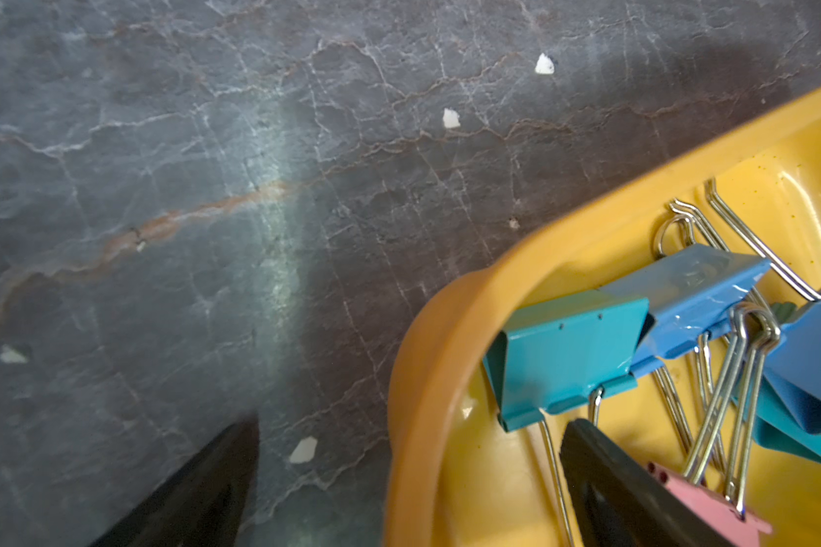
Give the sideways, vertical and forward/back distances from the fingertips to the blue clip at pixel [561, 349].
Head 4.5 centimetres to the right, 1.9 centimetres up and 1.3 centimetres forward.
